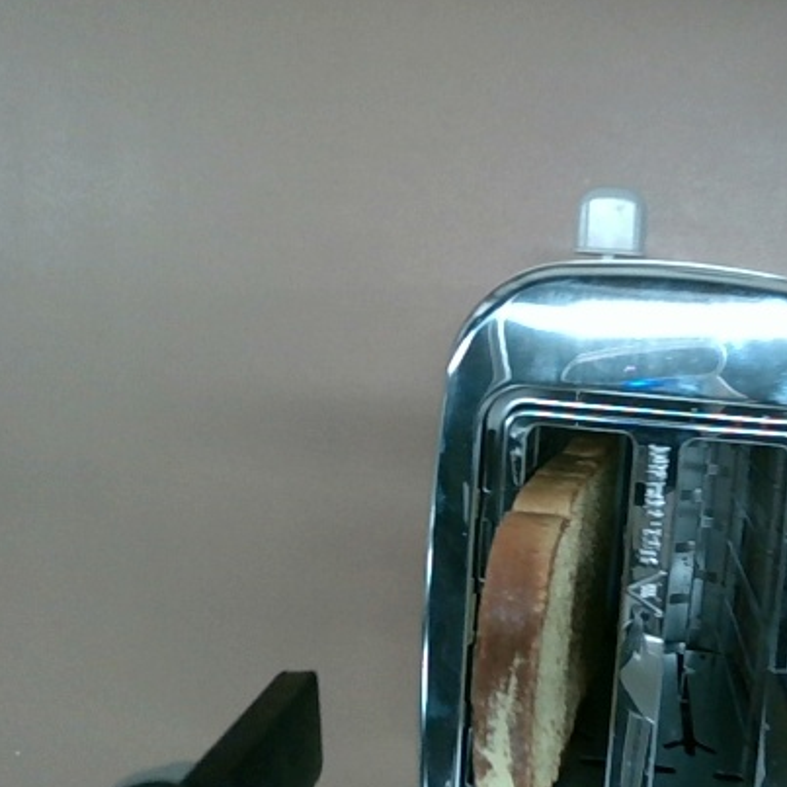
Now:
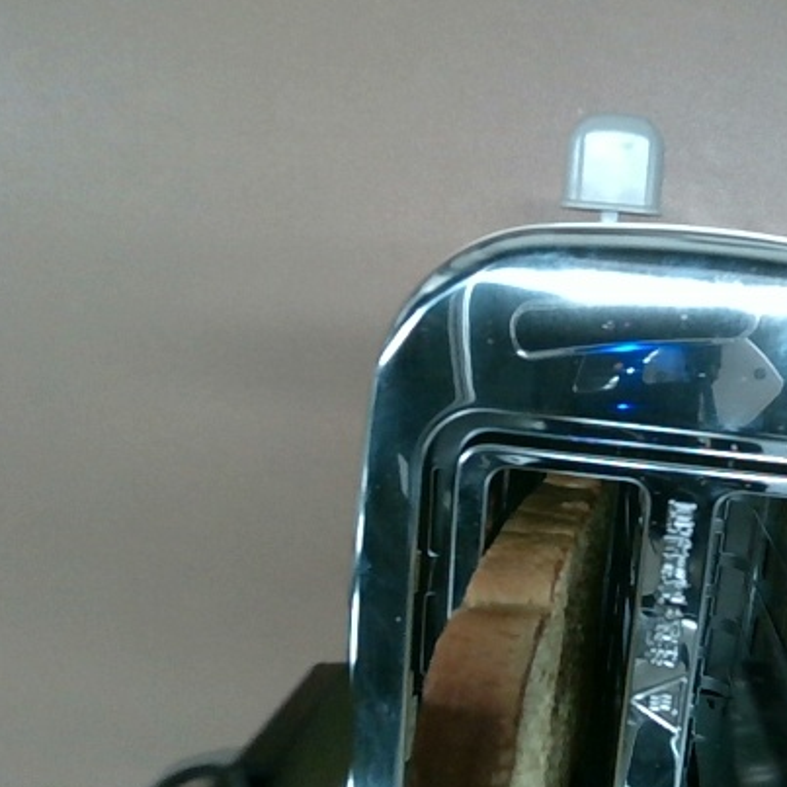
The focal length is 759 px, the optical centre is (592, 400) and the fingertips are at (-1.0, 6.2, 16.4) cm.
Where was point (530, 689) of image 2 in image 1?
[558, 560]
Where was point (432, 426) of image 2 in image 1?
[487, 397]
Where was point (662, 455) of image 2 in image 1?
[645, 415]
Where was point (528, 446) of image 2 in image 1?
[552, 410]
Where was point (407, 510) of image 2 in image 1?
[470, 457]
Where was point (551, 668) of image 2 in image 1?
[572, 554]
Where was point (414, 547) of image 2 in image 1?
[475, 485]
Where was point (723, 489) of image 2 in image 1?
[686, 435]
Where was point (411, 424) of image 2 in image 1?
[473, 397]
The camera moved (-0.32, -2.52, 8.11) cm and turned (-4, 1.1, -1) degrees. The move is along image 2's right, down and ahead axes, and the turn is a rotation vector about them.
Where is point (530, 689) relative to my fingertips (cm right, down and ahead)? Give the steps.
In image 1: (558, 560)
Lens distortion: small
With the camera's turn undone = (558, 560) rotated by (4, -1.1, 1) degrees = (542, 505)
Disparity in y = 505 − 689 = -184 px
Pixels from centre = 505 − 400 = 105 px
Depth = (focal length × move down − pixels from centre × move ahead) ÷ disparity = (759 × (-2.52) − 105 × 8.11) ÷ (-184) = (-1912.68 − 851.55) ÷ (-184) = -2764.23 ÷ (-184) = 15.0 cm
Right of the camera = (x − centre x) × depth ÷ focal length = (530 − 592) × 15.0 ÷ 759 = -1.2 cm
Down from the camera = (y − centre y) × depth ÷ focal length = (689 − 400) × 15.0 ÷ 759 = 5.7 cm
From the fingertips = (right, down, depth) − fingertips = (-1.2, 5.7, 15.0) − (-1.0, 6.2, 16.4) = (-0.2, -0.5, -1.4) cm
Between the fingers? yes
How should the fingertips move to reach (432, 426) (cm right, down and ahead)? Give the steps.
In image 1: (487, 397)
Lens distortion: small
With the camera's turn undone = (487, 397) rotated by (4, -1.1, 1) degrees = (472, 342)
Disparity in y = 342 − 426 = -84 px
Pixels from centre = 342 − 400 = -58 px
Depth = (focal length × move down − pixels from centre × move ahead) ÷ disparity = (759 × (-2.52) − (-58) × 8.11) ÷ (-84) = (-1912.68 − (-470.38)) ÷ (-84) = -1442.3 ÷ (-84) = 17.2 cm
Right of the camera = (x − centre x) × depth ÷ focal length = (432 − 592) × 17.2 ÷ 759 = -3.6 cm
Down from the camera = (y − centre y) × depth ÷ focal length = (426 − 400) × 17.2 ÷ 759 = 0.6 cm
From the fingertips = (right, down, depth) − fingertips = (-3.6, 0.6, 17.2) − (-1.0, 6.2, 16.4) = (-2.6, -5.6, 0.8) cm
Between the fingers? no
